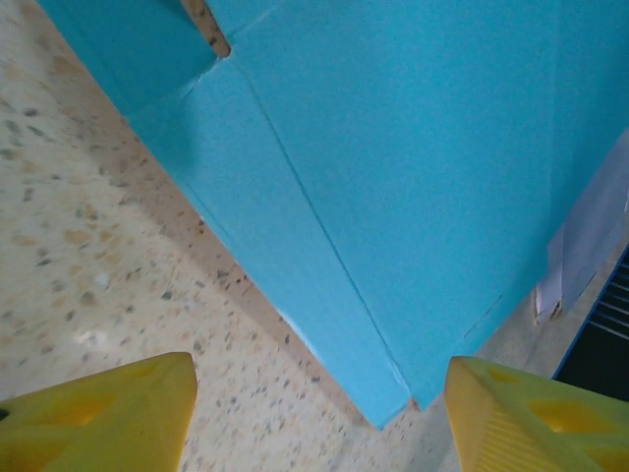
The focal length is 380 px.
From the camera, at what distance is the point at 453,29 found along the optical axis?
0.406 feet

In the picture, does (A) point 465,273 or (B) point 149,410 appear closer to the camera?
(B) point 149,410

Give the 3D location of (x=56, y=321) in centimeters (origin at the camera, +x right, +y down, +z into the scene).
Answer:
(-6.5, 2.2, 9.5)

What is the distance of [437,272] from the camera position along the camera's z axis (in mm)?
178

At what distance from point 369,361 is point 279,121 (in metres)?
0.12

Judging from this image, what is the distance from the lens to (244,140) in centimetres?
9.6

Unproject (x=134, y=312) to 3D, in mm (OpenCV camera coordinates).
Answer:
(-51, 22, 108)

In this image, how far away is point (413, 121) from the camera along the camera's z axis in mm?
129

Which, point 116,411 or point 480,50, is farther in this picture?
point 480,50

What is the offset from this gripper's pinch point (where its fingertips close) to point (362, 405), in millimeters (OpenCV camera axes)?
(22, 49, 94)

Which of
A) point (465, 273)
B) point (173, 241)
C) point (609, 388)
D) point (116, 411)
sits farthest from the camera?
point (609, 388)

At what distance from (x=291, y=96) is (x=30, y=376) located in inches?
3.82

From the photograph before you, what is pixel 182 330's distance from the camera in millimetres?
120

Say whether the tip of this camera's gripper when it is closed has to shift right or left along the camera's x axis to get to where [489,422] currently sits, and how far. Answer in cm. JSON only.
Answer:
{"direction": "right", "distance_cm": 3.1}

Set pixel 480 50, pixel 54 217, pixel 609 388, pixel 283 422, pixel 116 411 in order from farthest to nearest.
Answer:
pixel 609 388 → pixel 283 422 → pixel 480 50 → pixel 54 217 → pixel 116 411

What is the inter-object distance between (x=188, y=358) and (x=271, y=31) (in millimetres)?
79

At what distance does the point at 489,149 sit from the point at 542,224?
9.7 cm

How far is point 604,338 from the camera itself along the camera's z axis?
1.902 feet

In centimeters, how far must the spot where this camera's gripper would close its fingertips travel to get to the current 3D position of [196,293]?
4.9

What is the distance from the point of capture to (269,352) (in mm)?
149

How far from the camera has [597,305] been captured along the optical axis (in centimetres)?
60.4

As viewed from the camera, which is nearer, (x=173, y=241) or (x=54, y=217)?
(x=54, y=217)

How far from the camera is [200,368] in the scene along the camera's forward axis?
0.13 meters

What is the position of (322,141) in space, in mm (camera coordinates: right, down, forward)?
(2, -27, 110)

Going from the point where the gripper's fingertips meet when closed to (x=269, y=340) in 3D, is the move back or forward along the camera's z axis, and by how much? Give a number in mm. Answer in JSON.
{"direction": "forward", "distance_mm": 53}
